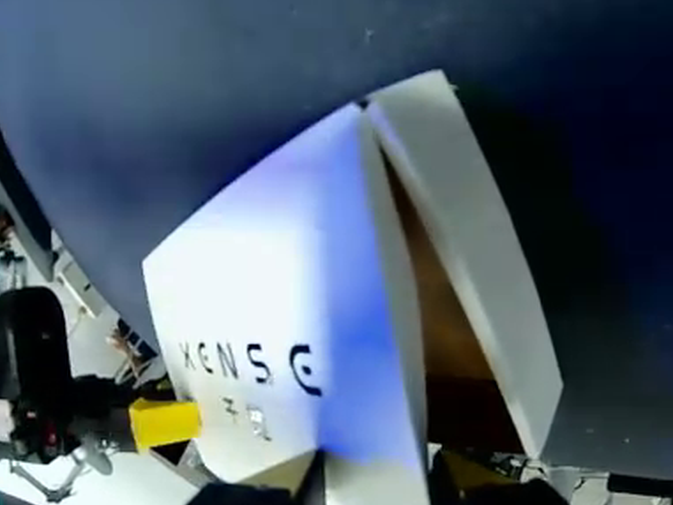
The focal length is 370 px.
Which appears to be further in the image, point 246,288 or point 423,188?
point 246,288

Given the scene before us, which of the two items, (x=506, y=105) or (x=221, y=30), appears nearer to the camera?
(x=506, y=105)

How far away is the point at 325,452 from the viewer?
112 millimetres

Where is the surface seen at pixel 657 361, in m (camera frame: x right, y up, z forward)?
(0.125, -0.037, 0.099)

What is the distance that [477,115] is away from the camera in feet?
0.318

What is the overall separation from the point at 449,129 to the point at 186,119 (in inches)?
5.31

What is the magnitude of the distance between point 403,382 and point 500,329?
32 millimetres

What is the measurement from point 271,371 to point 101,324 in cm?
305.7

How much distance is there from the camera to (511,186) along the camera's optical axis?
104mm

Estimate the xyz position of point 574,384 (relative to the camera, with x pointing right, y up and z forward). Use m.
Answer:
(0.106, -0.056, 0.132)

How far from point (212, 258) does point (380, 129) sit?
0.297 ft

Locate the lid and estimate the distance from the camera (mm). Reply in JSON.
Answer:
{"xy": [274, 301], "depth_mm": 115}

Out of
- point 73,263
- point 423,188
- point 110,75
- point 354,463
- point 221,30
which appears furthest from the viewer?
point 73,263

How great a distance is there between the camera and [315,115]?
5.06 inches

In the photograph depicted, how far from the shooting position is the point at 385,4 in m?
0.090

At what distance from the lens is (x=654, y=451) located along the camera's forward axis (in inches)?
4.75

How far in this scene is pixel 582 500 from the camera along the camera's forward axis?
1503 millimetres

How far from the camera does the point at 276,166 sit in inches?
4.05
